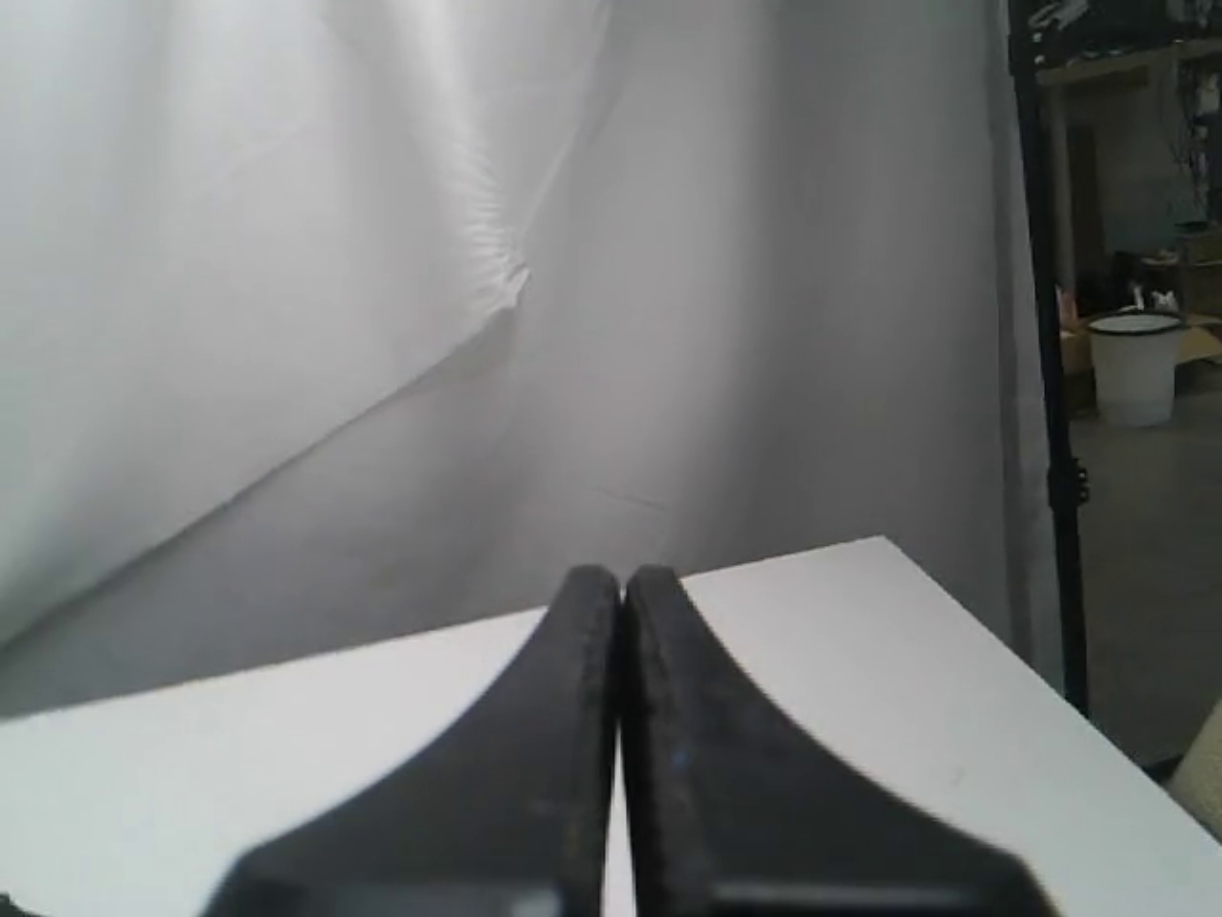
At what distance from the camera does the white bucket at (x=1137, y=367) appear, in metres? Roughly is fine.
roughly 2.50 metres
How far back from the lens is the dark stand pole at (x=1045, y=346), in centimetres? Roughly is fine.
roughly 92 centimetres
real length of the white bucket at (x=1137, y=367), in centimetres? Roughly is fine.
roughly 32 centimetres
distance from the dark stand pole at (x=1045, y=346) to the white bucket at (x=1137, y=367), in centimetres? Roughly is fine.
roughly 186 centimetres
